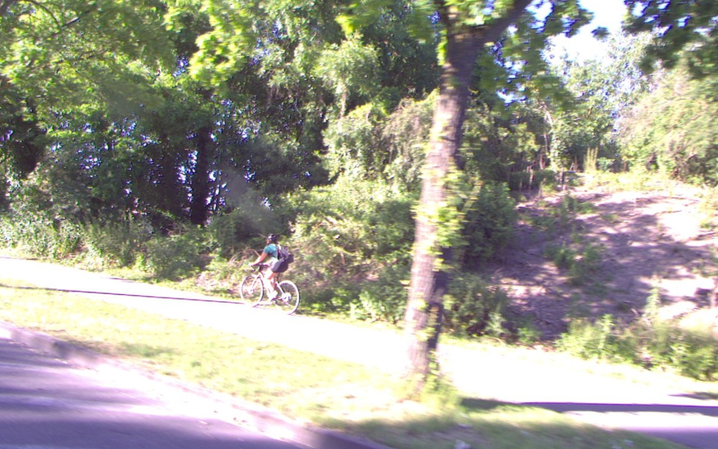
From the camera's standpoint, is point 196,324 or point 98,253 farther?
point 98,253

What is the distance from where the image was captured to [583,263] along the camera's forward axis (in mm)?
14354

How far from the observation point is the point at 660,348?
10.2 m

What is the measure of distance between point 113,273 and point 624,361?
13.6 meters

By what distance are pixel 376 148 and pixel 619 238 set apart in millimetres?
8367

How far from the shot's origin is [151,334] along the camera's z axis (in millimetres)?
8500

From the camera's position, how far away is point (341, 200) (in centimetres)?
1830

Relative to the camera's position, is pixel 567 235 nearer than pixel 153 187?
Yes

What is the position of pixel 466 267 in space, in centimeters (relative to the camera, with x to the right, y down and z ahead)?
(284, 109, 1481)

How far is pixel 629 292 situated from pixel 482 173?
6.18 meters

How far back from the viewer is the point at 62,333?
24.7 ft

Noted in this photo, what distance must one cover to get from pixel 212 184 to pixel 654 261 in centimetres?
2028

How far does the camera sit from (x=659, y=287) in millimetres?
11872

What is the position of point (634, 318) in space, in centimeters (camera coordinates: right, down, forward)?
(612, 200, 1230)

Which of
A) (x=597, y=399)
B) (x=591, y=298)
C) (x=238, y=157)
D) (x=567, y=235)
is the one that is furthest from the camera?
(x=238, y=157)

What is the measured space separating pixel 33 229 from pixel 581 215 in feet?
59.6

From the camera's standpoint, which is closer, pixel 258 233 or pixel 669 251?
pixel 669 251

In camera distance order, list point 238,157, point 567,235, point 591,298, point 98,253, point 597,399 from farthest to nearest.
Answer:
point 238,157
point 98,253
point 567,235
point 591,298
point 597,399

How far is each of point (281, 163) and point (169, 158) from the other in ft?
18.2

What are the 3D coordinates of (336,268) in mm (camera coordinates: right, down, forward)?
(-621, 1161, 15443)

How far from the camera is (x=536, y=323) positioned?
12465 mm

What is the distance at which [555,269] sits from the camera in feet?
47.1

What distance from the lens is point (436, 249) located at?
586 centimetres
